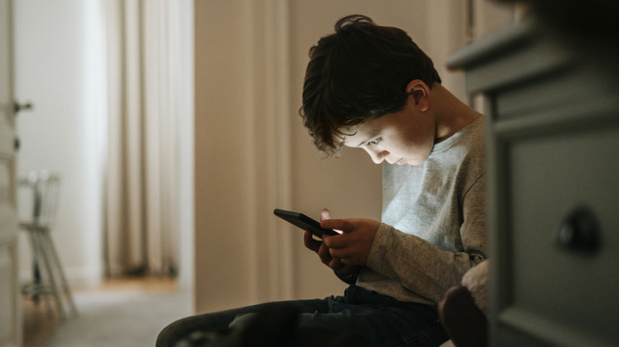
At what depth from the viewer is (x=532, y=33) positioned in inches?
15.5

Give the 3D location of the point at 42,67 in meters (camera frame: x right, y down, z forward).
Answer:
(-1.93, -0.76, 4.01)

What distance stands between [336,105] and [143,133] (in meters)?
3.60

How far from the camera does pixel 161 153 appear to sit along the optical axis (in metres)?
4.32

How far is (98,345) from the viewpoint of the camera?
230 centimetres

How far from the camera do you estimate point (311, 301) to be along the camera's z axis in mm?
1049

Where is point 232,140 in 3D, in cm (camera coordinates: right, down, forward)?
(-22, -9, 155)

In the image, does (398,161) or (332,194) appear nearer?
(398,161)

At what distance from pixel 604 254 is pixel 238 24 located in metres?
1.33

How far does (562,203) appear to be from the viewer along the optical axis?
42 centimetres

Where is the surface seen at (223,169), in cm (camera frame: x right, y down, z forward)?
(-24, -1, 155)

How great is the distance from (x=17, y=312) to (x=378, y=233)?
161cm

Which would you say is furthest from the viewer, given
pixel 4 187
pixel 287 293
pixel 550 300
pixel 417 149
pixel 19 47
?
pixel 19 47

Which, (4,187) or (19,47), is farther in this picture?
(19,47)

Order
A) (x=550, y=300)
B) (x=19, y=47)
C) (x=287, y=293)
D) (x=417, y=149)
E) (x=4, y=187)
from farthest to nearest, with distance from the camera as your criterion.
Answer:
(x=19, y=47), (x=4, y=187), (x=287, y=293), (x=417, y=149), (x=550, y=300)

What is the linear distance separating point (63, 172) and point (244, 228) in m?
2.98

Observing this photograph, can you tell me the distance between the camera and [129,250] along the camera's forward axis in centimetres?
433

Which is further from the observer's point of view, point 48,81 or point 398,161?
point 48,81

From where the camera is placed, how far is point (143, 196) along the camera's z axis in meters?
4.34

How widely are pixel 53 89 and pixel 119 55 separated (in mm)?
546

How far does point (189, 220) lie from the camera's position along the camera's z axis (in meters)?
3.83

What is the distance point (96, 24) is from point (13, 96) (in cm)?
244

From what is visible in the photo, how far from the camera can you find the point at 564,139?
42 cm
